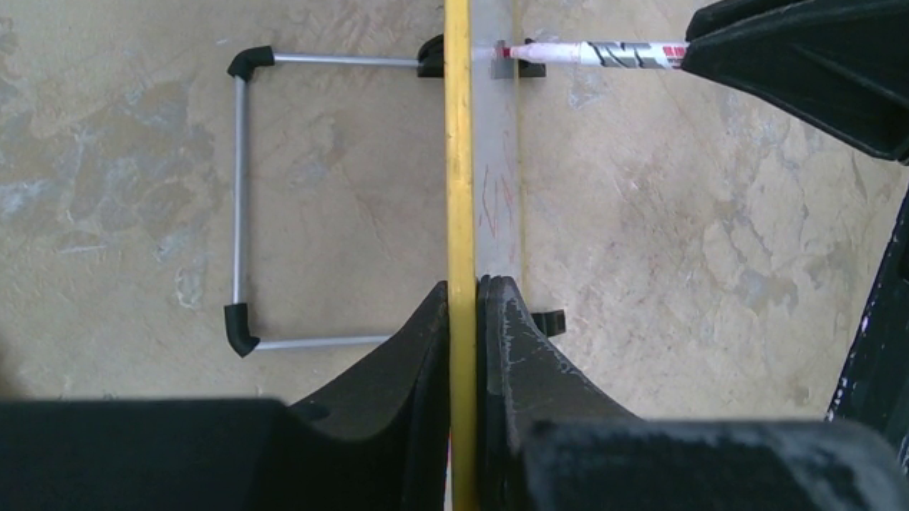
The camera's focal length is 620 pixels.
Q: how far do the fingers have to go forward to get to the marker
[inches] Answer in a sentence.
A: Along the tool axis, the marker sits beyond the tool tip by 4.3 inches.
Q: Looking at the image, how far left or right of the fingertips is the marker, in inches? Answer in a sentence.
A: The left/right gap between the gripper fingers and the marker measures 2.2 inches right.
